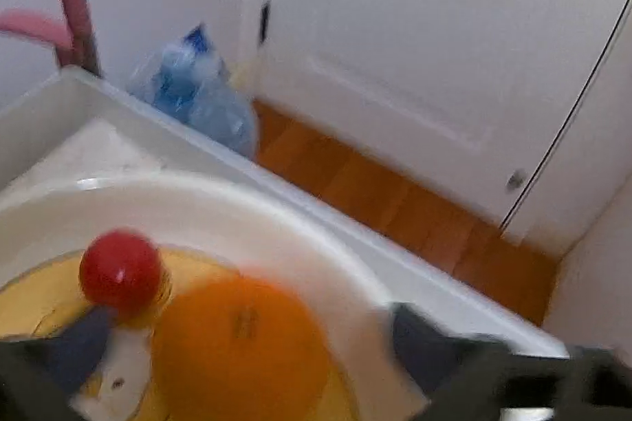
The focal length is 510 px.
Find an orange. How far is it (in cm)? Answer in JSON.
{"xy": [241, 360], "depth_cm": 14.1}
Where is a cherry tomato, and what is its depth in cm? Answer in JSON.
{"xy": [122, 267], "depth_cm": 17.8}
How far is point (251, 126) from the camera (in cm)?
85.9
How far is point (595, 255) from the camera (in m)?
0.92
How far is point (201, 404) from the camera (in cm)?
14.1
